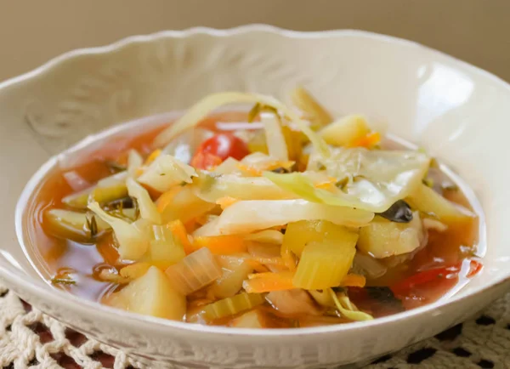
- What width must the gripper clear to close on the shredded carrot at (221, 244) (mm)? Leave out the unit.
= 6
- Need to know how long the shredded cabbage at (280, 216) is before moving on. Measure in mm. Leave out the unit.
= 52
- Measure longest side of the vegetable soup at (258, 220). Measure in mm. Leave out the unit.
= 143
